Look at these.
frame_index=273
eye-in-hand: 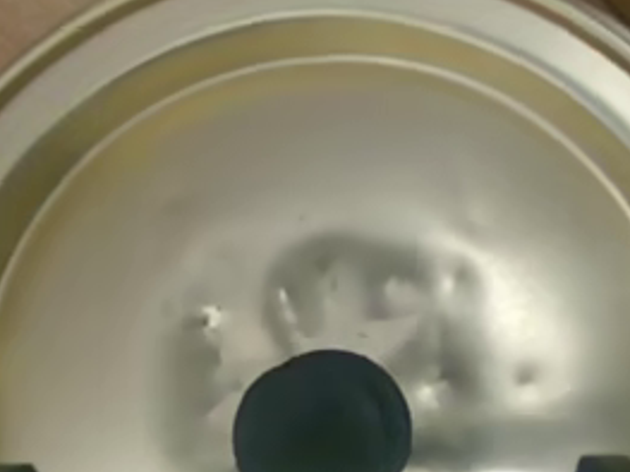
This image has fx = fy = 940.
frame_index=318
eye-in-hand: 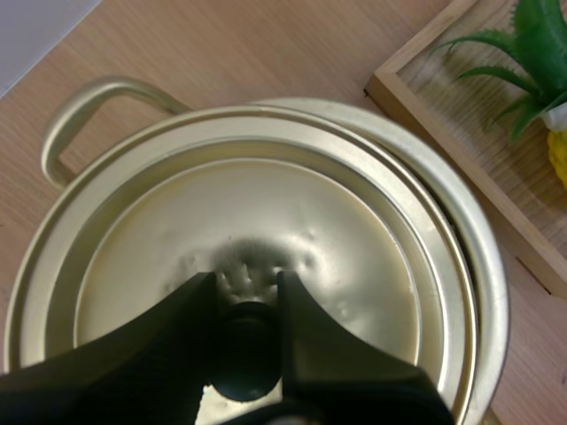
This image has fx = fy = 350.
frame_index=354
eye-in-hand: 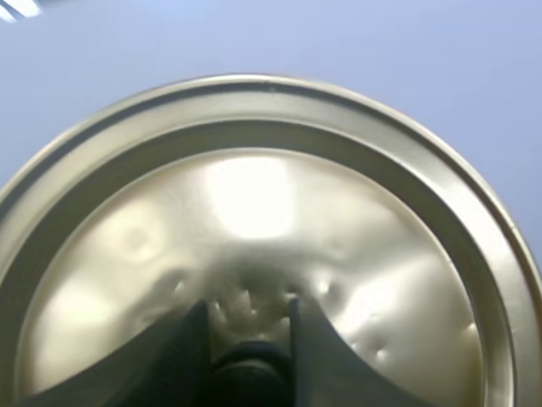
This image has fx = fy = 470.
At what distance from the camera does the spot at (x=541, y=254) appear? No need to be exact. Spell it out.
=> Fifteen inches
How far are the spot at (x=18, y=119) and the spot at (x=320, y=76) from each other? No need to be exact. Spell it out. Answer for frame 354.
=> Ten inches
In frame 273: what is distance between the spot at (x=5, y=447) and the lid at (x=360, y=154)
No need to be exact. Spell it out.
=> Three inches
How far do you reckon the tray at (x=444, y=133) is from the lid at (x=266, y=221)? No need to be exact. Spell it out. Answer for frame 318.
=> Four inches
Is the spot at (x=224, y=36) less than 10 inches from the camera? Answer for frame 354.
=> No
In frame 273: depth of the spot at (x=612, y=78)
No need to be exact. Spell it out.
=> Six inches
